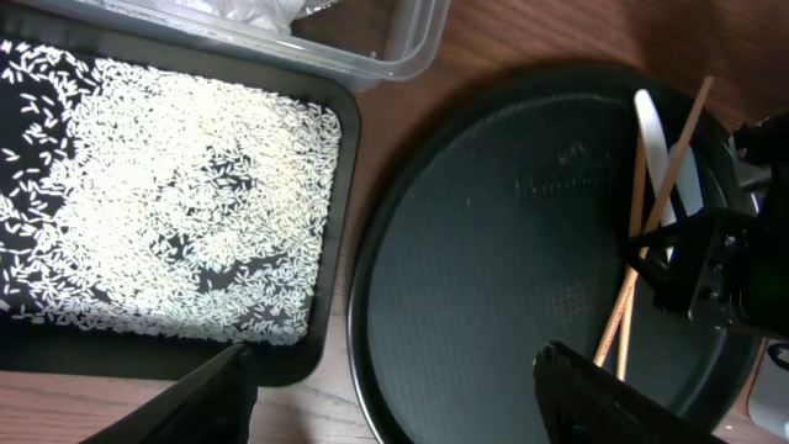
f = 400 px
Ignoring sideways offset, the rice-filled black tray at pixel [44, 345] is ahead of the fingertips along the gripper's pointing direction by eleven centimetres.
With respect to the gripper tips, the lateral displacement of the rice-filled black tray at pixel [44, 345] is twenty-one centimetres to the left.
